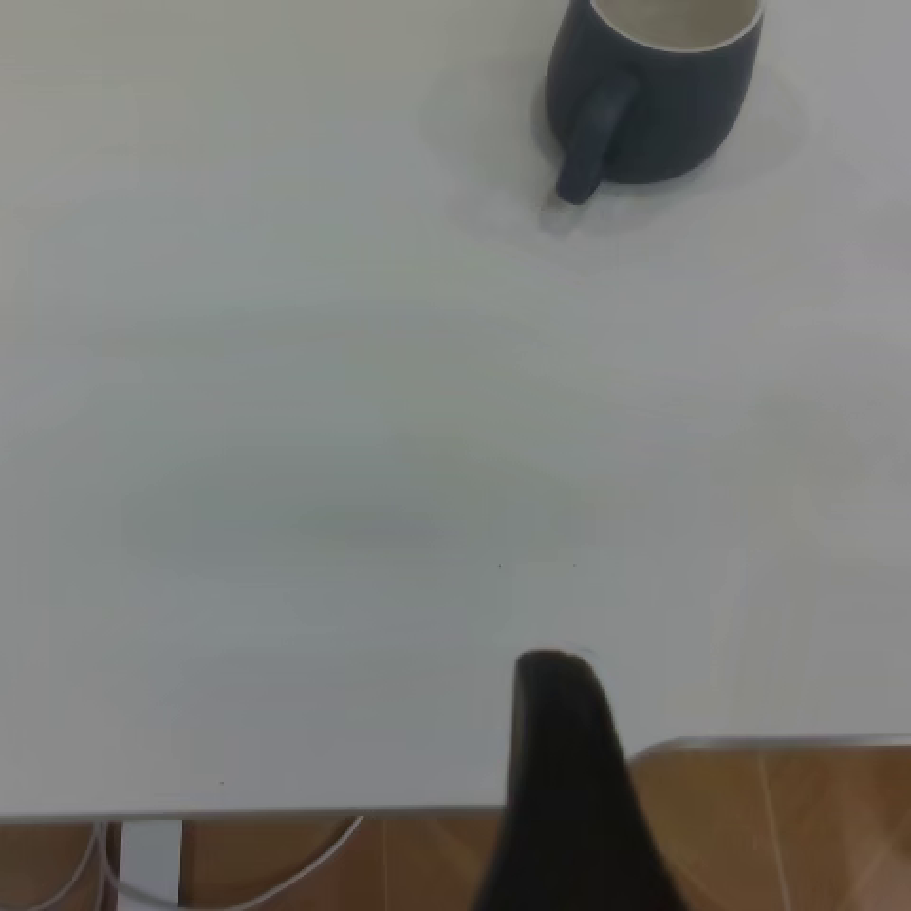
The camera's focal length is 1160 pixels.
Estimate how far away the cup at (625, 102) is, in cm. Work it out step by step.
Physical span ≈ 8.9 cm
Edge pixels: (547, 102), (741, 102)
Apparent span = 741 - 547 = 194 px
Depth = focal length · physical span / apparent span = 1160 · 8.9 / 194 = 53.2 cm
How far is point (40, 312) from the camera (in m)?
0.55
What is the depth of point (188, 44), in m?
0.62
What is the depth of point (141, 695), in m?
0.47
